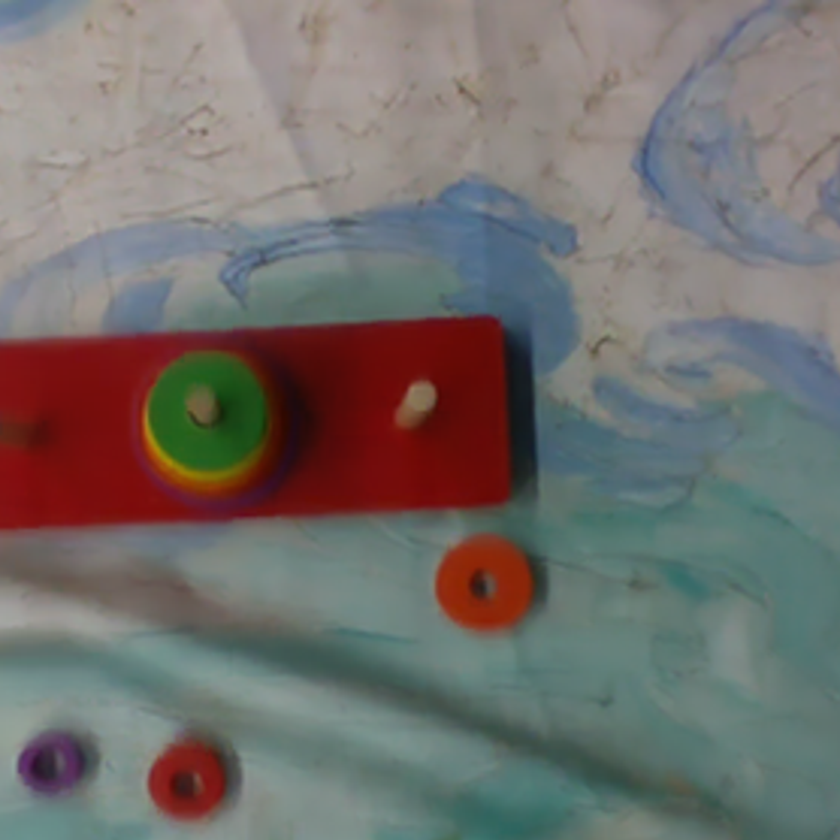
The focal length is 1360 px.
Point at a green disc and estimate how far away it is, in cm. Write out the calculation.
Pixel: (216, 448)
Endpoints: (146, 412), (270, 412)
Span in the image = 270 − 146 = 124 px
Real span ≈ 3.5 cm
Depth = focal length × real span / span in the image = 1360 × 3.5 / 124 = 38.4 cm
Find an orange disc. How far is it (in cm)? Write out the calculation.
Pixel: (484, 584)
Endpoints: (436, 583), (533, 583)
Span in the image = 533 − 436 = 97 px
Real span ≈ 3.0 cm
Depth = focal length × real span / span in the image = 1360 × 3.0 / 97 = 42.1 cm
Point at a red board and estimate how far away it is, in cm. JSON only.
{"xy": [61, 388], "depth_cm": 42.2}
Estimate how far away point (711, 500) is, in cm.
42.4
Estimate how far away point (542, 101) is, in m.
0.429
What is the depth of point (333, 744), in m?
0.426
